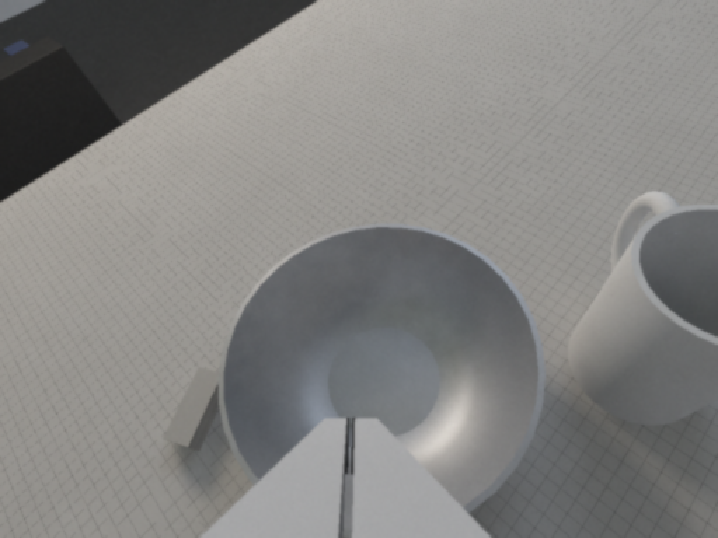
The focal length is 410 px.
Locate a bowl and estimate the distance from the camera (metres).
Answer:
(387, 356), 0.269 metres

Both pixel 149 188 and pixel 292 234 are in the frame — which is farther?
pixel 149 188

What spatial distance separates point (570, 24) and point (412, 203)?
1.009 feet

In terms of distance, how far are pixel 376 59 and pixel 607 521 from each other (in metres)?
0.473

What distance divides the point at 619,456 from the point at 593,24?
0.448 metres

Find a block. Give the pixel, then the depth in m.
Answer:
(195,411), 0.258 m

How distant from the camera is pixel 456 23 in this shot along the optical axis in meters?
0.493

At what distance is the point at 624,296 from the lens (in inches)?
6.99

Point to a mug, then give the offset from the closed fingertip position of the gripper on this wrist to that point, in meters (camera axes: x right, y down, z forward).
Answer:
(638, 332), offset (0.123, -0.027, 0.032)

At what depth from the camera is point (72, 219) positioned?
0.405 metres

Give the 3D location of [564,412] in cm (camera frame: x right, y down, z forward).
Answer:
(11.9, 8.4, 23.7)

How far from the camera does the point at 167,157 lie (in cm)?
43.6

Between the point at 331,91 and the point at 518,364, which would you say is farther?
the point at 331,91

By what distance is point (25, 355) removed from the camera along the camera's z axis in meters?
0.322

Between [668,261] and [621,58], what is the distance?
0.301 meters

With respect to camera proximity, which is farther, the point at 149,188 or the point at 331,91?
the point at 331,91

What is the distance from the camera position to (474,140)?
37.5 centimetres

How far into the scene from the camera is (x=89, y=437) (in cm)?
27.5

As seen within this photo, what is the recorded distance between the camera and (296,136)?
1.379 ft

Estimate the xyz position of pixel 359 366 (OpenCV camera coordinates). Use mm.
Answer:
(0, 64, 268)
